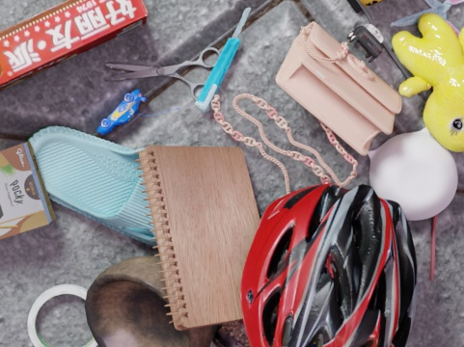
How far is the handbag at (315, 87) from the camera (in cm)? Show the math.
Edges: (211, 108), (401, 99)
Real size across the view ≈ 24.5 cm
Size in the image = √((401 - 211)² + (108 - 99)²) = 190 px
Focal length ≈ 890 px
Distance = focal length · real size / size in the image = 890 · 24.5 / 190 = 114.8 cm
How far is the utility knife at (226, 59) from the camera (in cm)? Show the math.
Edges: (250, 10), (199, 109)
Real size across the view ≈ 14.3 cm
Size in the image = √((250 - 199)² + (109 - 10)²) = 111 px
Distance = focal length · real size / size in the image = 890 · 14.3 / 111 = 114.7 cm
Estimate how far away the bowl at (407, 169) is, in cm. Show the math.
Edges: (413, 131), (413, 221)
Real size across the view ≈ 11.5 cm
Size in the image = 221 - 131 = 90 px
Distance = focal length · real size / size in the image = 890 · 11.5 / 90 = 113.7 cm
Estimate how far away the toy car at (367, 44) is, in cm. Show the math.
Edges: (354, 26), (381, 53)
Real size across the view ≈ 4.9 cm
Size in the image = √((381 - 354)² + (53 - 26)²) = 38 px
Distance = focal length · real size / size in the image = 890 · 4.9 / 38 = 114.8 cm
